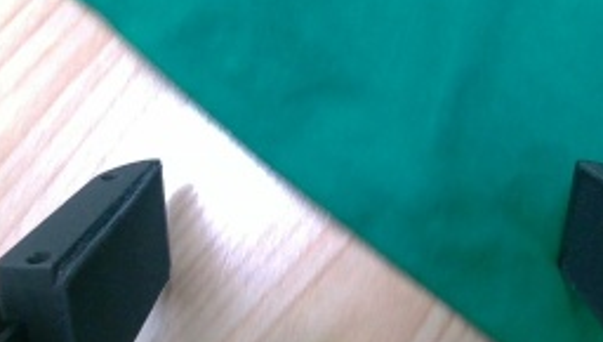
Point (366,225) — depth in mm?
107 mm
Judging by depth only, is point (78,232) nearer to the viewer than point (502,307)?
yes
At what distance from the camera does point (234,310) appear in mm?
105 mm
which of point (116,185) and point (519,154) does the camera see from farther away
point (519,154)
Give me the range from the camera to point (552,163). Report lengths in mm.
109 mm
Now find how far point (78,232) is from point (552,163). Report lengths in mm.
94 mm
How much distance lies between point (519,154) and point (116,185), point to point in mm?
82 mm
